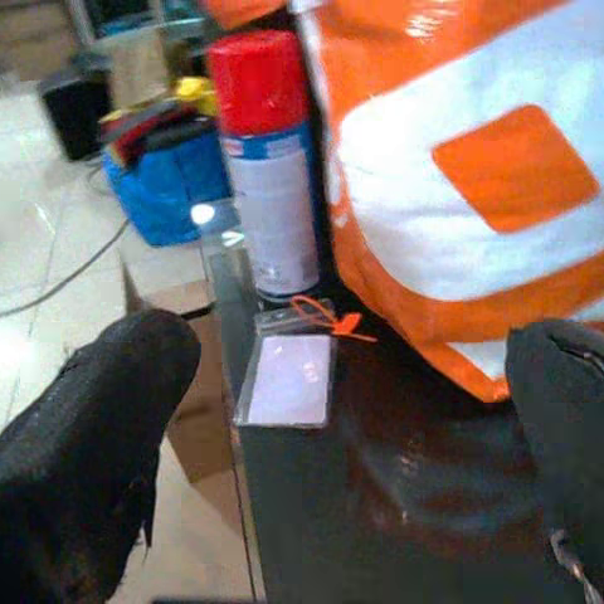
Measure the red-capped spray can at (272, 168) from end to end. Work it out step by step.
True size ≈ 18.4 cm
Edges: (251, 33), (292, 293)
Apparent size = √((292 - 251)² + (293 - 33)²) = 263 px
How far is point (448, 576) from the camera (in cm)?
24.5
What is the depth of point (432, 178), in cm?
24.1
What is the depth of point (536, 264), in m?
0.254
